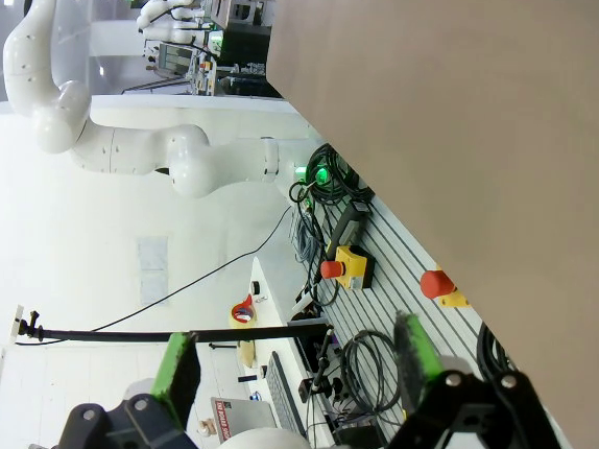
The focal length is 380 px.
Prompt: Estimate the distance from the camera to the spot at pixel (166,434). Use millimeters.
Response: 79 mm.

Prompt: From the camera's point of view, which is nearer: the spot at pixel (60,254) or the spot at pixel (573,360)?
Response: The spot at pixel (573,360).

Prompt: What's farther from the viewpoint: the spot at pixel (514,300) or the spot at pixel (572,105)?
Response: The spot at pixel (514,300).

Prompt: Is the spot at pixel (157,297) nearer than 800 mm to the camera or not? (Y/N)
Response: N.

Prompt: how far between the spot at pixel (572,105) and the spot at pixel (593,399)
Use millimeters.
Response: 251 mm.

